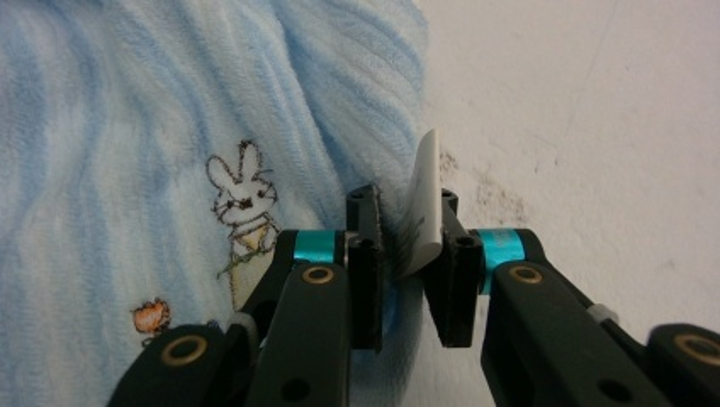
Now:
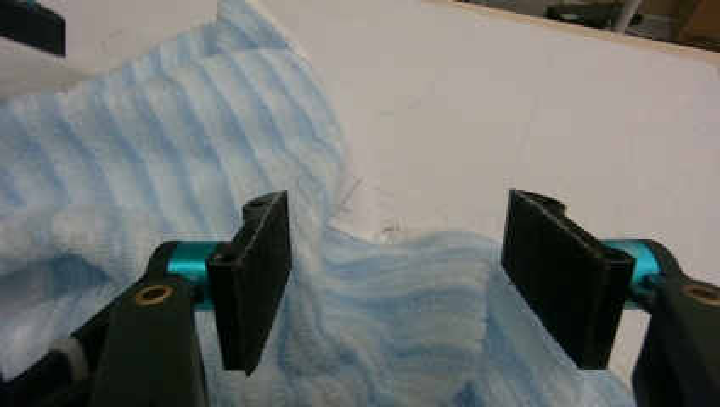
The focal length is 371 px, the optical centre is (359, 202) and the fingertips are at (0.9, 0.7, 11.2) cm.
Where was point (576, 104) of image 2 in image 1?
[664, 18]
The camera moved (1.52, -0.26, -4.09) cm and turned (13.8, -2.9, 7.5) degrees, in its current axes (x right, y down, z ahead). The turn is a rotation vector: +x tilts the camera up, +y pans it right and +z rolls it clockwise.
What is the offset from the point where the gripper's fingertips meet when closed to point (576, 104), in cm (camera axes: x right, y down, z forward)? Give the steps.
Same point in image 1: (664, 18)
Lens distortion: small
With the camera's turn undone = (664, 18) rotated by (-13.8, 2.9, -7.5) degrees = (645, 78)
Parallax in x = 645 − 576 = 69 px
Pixels from centre = 645 − 359 = 286 px
Depth = (focal length × move right − pixels from centre × move ahead) / parallax = (371 × 1.52 − 286 × (-4.09)) / 69 = (563.92 − (-1169.74)) / 69 = 1733.66 / 69 = 25.1 cm
Right of the camera ≈ 14.8 cm
Down from the camera ≈ -6.8 cm
Offset = (right, down, depth) − fingertips = (14.8, -6.8, 25.1) − (0.9, 0.7, 11.2) = (13.9, -7.5, 13.9) cm
Between the fingers? no
